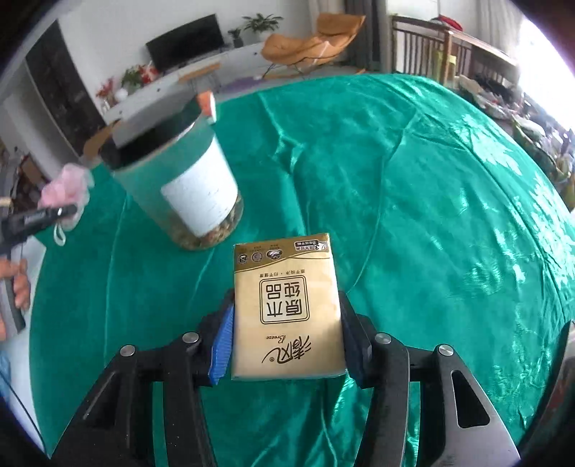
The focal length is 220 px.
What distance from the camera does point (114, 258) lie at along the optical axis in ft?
0.70

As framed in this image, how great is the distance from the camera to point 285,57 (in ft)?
4.72

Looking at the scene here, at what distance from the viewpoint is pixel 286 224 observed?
19.6 cm

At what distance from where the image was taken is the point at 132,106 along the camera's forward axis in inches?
84.37

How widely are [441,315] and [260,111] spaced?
36.6cm

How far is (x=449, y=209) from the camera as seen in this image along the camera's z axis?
178mm

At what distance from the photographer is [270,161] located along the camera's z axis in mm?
245

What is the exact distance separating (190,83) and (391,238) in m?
3.12

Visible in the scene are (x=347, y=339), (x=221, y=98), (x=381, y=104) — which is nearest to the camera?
(x=347, y=339)

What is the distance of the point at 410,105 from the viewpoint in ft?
0.94

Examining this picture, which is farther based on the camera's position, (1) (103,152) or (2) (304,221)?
(2) (304,221)

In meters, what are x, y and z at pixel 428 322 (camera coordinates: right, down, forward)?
(0.104, 0.060, 0.131)

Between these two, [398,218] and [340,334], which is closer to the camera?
[340,334]

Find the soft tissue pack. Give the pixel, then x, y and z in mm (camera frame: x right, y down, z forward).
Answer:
[285,308], at (0, 32, 100)

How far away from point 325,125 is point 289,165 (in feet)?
0.30

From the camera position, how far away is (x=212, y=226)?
17.7 cm

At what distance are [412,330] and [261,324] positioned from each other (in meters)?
0.11

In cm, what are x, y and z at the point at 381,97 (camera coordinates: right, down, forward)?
(16.6, -24.7, 30.2)
